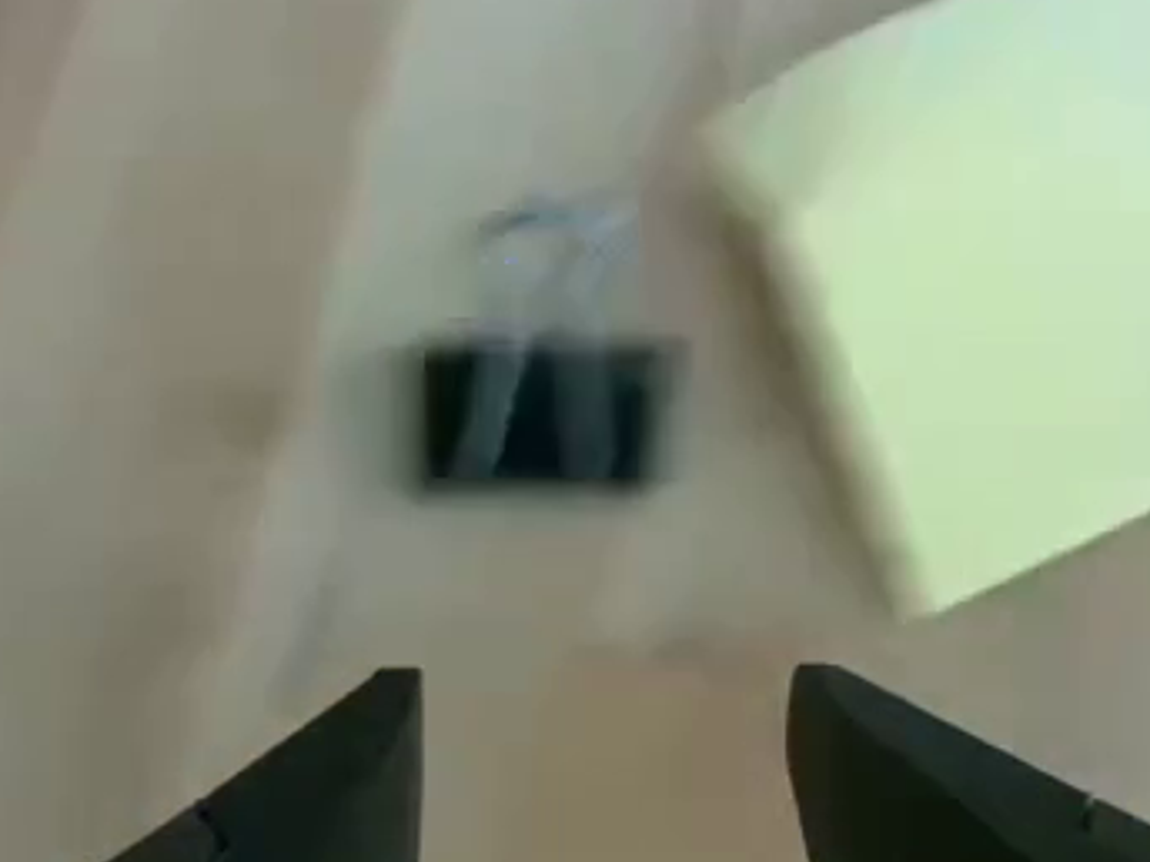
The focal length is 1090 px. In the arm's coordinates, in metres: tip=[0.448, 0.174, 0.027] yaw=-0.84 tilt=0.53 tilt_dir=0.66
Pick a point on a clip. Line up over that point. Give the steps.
Clip: at (539, 405)
Where the gripper would land: (597, 730)
Gap right in the image ≈ -0.009 m
Gap up in the image ≈ 0.043 m
Image right, in the arm's axes = (cos(yaw), sin(yaw)) = (cos(-0.84), sin(-0.84)) = (0.667, -0.745)
Image up, in the arm's axes = (-sin(yaw), cos(yaw)) = (0.745, 0.667)
Move = gap right × image right + gap up × image up = -0.009 × (0.667, -0.745) + 0.043 × (0.745, 0.667) = (0.026, 0.035) m
Target = tip + move = (0.448, 0.174) + (0.026, 0.035) = (0.474, 0.209) m
Length of the move = √(0.026² + 0.035²) = 0.044 m
Lined up already (within 0.02 m)? 0.044 ≥ 0.02, so no
